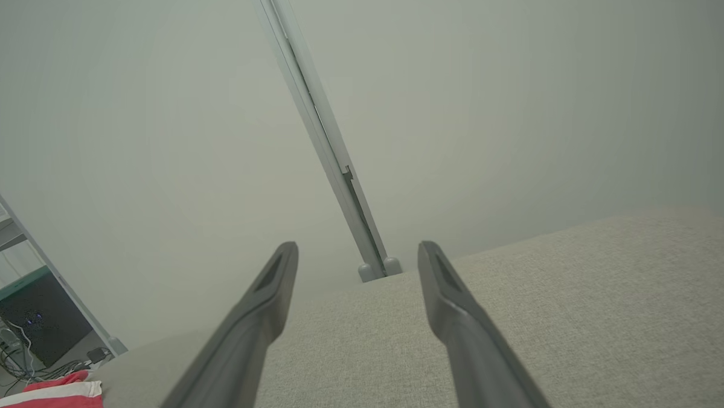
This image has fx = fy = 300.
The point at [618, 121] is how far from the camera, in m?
Roughly 0.609 m from the viewpoint.
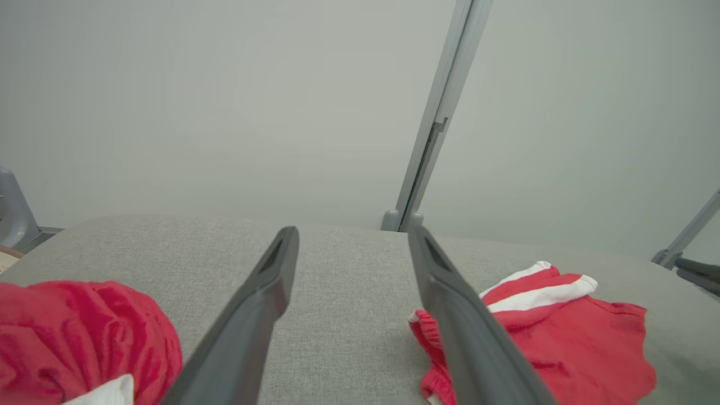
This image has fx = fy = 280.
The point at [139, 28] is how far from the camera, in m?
Roughly 0.495 m from the viewpoint.
